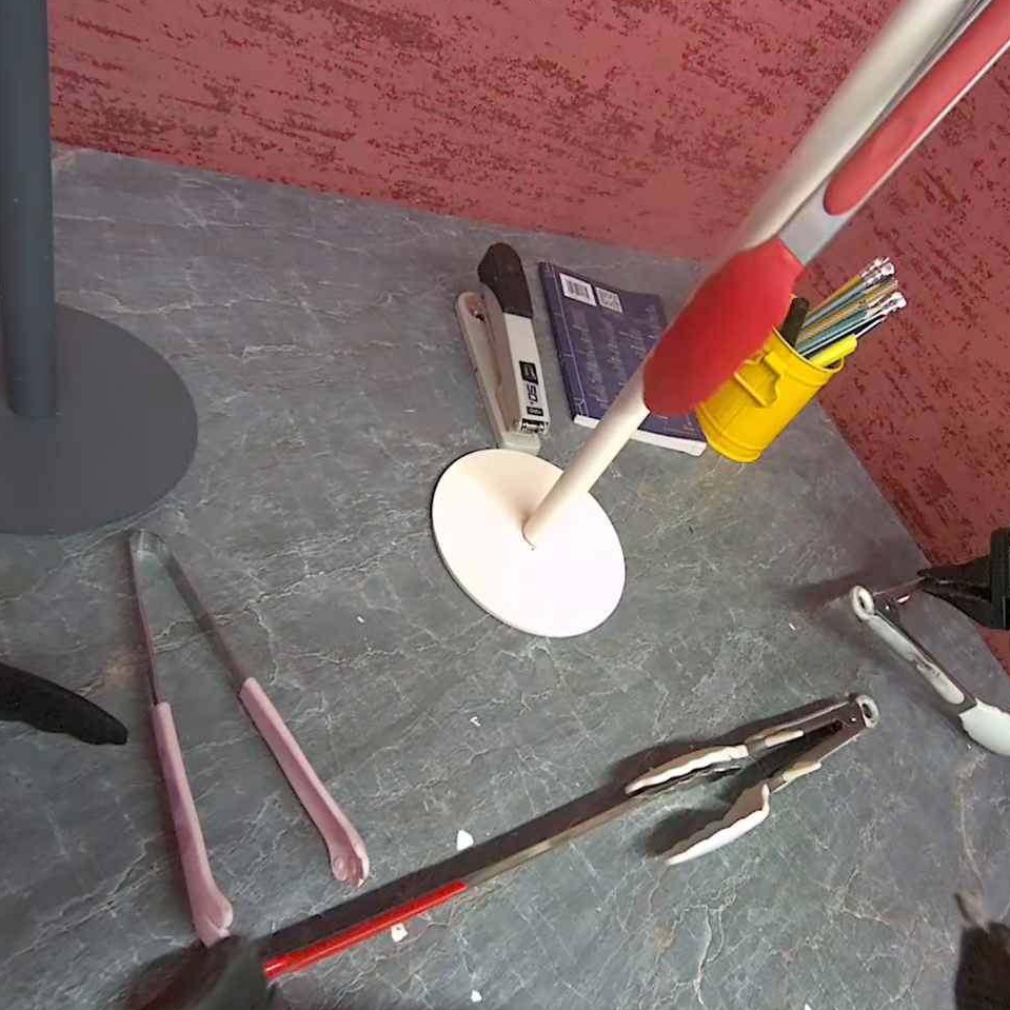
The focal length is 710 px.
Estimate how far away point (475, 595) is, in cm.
42.4
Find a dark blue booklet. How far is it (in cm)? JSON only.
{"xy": [610, 323], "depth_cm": 65.9}
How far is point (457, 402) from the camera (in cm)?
51.1
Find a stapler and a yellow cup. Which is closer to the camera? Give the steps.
Stapler: at (497, 315), depth ~ 51.9 cm
Yellow cup: at (778, 380), depth ~ 59.7 cm
Depths: 51.9 < 59.7
Closer to the camera: stapler
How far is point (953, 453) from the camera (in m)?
0.78
